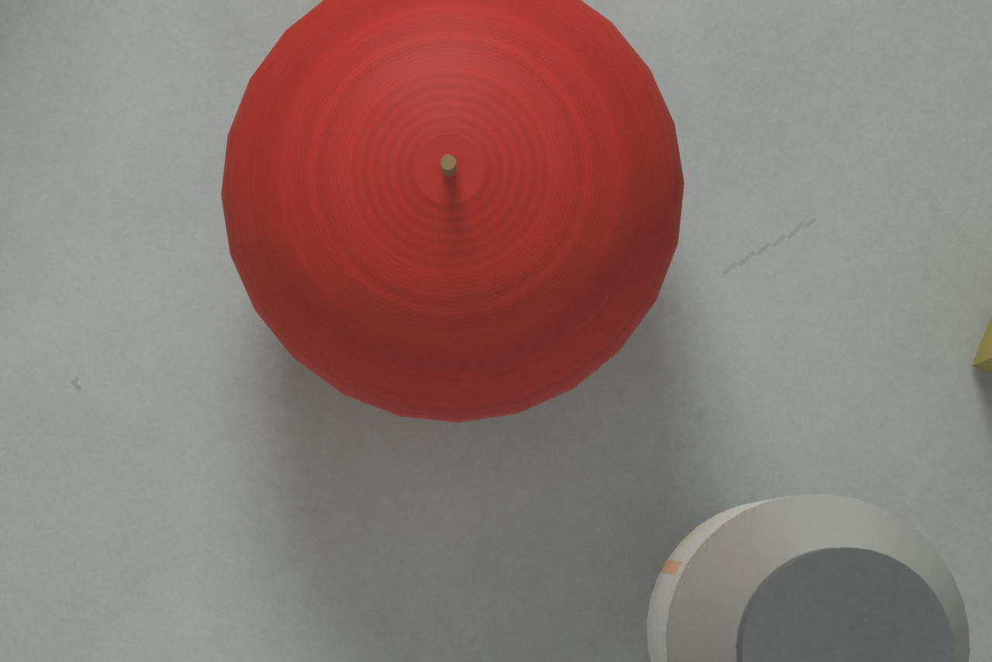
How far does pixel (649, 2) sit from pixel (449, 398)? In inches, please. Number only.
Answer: 3.9
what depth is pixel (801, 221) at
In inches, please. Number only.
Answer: 24.9
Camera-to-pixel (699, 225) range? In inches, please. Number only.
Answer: 24.9
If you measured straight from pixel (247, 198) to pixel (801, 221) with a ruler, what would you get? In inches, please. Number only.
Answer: 4.5
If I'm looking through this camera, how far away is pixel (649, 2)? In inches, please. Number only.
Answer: 25.0
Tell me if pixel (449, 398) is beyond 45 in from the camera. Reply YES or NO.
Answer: NO.
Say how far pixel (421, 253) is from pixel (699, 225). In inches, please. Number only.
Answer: 3.5
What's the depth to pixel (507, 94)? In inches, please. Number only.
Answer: 22.1
